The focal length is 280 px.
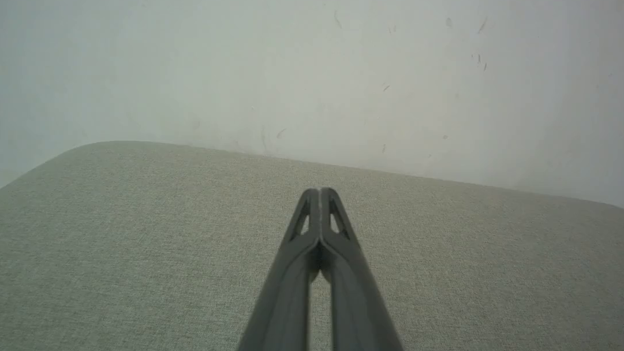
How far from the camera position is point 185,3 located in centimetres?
48.5

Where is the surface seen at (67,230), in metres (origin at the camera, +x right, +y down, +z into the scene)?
(-0.241, 0.054, 0.289)

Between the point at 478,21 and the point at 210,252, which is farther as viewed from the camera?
the point at 478,21

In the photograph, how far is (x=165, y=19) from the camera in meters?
0.50

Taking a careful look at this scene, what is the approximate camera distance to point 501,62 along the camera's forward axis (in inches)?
19.67

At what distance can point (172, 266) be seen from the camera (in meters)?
0.26

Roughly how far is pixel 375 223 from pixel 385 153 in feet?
1.05

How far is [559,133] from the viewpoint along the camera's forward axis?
1.858 feet

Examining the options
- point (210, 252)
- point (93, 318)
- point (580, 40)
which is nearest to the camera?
point (93, 318)

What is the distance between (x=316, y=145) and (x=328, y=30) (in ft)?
0.78

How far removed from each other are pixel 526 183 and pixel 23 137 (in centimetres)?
118.2

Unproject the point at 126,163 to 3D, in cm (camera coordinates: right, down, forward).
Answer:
(-26.3, -1.7, 41.1)

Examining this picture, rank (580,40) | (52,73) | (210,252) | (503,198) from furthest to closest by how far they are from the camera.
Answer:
(52,73)
(580,40)
(503,198)
(210,252)

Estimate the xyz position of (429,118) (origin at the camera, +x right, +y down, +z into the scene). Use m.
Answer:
(0.243, -0.119, 0.571)

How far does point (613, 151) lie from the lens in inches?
22.84

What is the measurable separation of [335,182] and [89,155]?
0.36 metres

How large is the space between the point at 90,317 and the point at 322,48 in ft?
1.59

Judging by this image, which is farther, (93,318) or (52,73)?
(52,73)

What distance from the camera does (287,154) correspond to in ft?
2.10

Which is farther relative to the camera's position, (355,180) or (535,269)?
(355,180)

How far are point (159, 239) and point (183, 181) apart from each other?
112 mm

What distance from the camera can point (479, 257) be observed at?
0.30 meters

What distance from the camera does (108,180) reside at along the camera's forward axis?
1.216 ft
